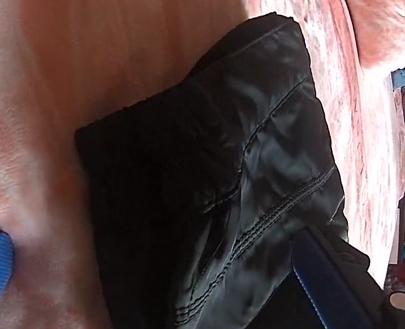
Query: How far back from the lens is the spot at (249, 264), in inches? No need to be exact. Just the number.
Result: 6
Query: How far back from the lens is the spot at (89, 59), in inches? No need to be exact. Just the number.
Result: 5
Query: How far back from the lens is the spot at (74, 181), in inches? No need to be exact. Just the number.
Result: 5
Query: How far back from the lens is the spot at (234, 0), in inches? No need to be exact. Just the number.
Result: 8
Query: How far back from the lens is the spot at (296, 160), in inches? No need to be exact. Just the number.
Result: 7
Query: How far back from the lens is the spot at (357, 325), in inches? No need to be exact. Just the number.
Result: 3
